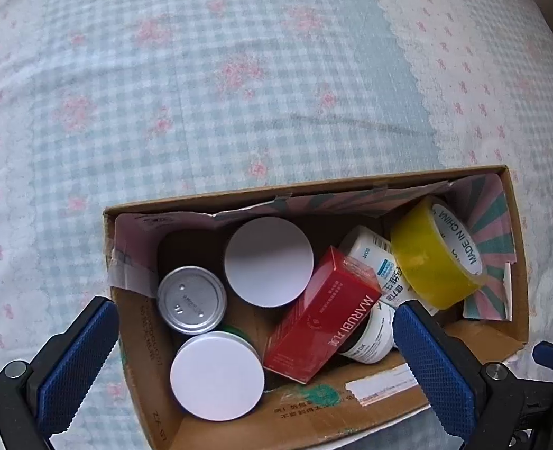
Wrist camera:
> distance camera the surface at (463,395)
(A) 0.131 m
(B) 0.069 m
(B)
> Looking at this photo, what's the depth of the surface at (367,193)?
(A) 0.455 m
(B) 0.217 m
(B)
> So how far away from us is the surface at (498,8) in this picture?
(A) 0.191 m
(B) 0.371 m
(B)
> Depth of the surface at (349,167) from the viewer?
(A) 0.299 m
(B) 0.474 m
(A)
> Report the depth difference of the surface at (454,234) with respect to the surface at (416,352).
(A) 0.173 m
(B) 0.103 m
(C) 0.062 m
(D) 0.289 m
(A)
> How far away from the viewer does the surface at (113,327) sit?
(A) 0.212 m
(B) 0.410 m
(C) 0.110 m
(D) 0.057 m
(C)
